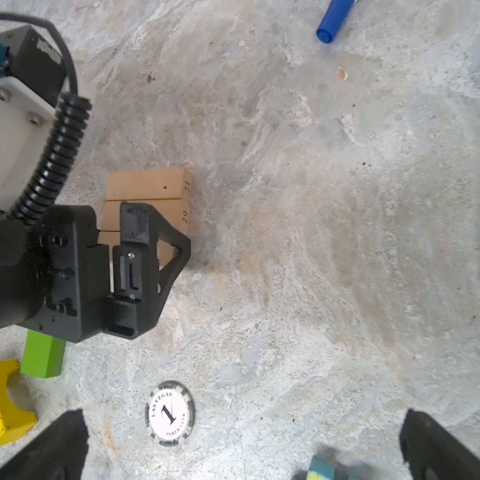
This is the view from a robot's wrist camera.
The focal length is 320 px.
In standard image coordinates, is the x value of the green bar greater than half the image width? no
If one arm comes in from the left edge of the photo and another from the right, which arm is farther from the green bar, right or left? right
